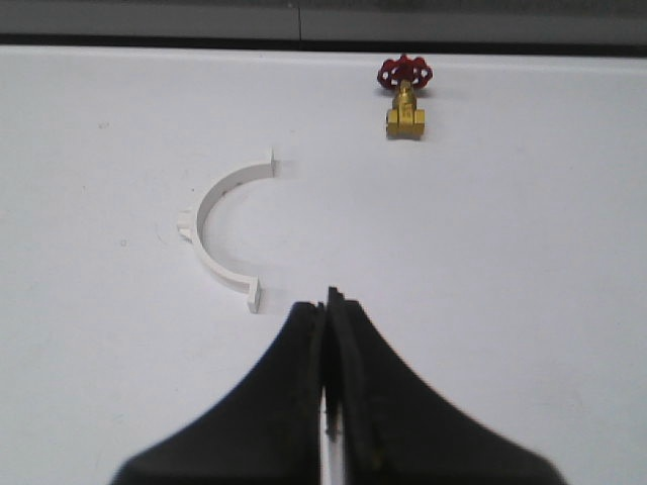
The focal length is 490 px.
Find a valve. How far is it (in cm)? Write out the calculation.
Pixel: (405, 75)
Endpoints: (404, 55), (404, 135)
Apparent span = 135 - 55 = 80 px
Real span ~ 7.7 cm
Depth = focal length * real span / apparent span = 490 * 7.7 / 80 = 47.2 cm
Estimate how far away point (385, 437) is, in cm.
6.5
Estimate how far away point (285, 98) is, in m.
0.504
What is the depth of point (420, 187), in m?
0.440
